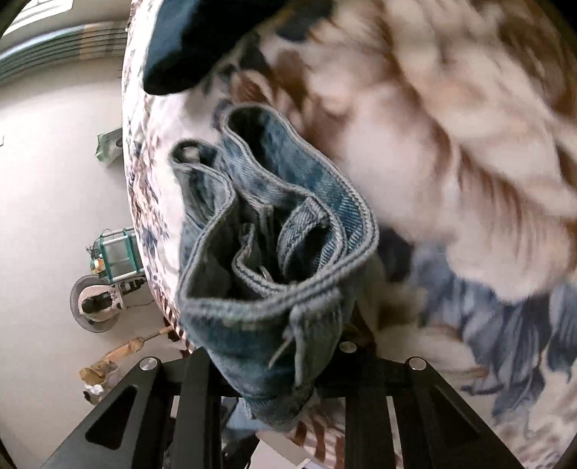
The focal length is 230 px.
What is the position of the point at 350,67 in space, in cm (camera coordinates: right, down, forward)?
(3.8, -10.1, 11.0)

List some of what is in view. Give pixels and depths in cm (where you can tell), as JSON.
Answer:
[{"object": "dark garment", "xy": [193, 35]}, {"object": "floral bedspread", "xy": [453, 137], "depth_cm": 8.5}, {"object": "waistband", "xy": [269, 250], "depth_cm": 10.0}, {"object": "fan", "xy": [99, 299], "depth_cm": 124.0}]

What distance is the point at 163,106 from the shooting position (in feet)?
0.994

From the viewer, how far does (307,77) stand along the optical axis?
131 millimetres

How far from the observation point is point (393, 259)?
0.126 metres

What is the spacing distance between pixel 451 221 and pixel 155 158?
1.449 feet

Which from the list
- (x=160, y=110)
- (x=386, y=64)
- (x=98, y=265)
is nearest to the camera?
(x=386, y=64)

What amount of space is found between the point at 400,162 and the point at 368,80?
0.051 metres

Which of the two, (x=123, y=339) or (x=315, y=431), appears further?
(x=123, y=339)

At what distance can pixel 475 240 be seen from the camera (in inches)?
3.54

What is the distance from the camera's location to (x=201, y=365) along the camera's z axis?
0.067m

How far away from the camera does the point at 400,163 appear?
0.359 feet

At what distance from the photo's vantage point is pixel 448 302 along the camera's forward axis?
0.106 m

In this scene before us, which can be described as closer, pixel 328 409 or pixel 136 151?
pixel 328 409

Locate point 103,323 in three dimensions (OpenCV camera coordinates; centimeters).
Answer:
(-145.2, 68.4, 129.0)

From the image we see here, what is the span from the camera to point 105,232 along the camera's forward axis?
143.9 cm

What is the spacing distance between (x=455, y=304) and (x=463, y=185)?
6.6 centimetres

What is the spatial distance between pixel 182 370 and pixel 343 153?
0.138 metres
